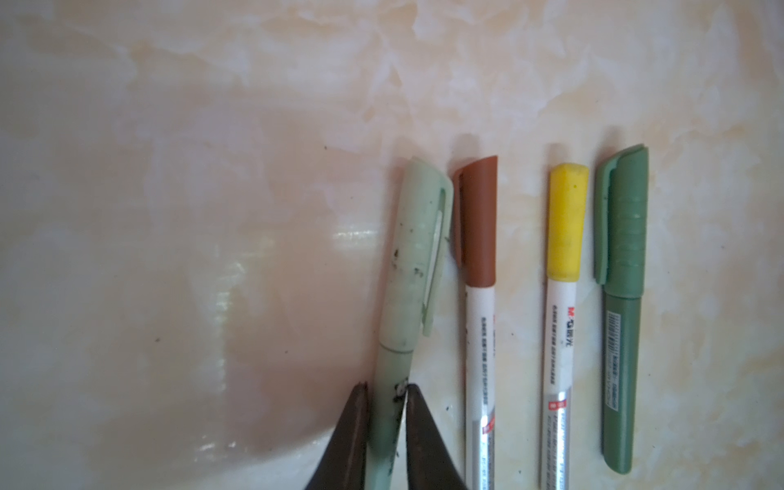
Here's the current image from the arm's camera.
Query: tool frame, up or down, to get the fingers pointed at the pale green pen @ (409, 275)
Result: up
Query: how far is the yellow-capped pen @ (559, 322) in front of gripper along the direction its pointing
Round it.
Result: 2 cm
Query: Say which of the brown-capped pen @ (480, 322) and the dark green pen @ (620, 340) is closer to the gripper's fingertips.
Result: the brown-capped pen
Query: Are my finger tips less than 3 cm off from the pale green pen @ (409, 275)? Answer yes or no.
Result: no
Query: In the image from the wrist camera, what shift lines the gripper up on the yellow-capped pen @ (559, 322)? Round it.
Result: 7 cm right, 1 cm up
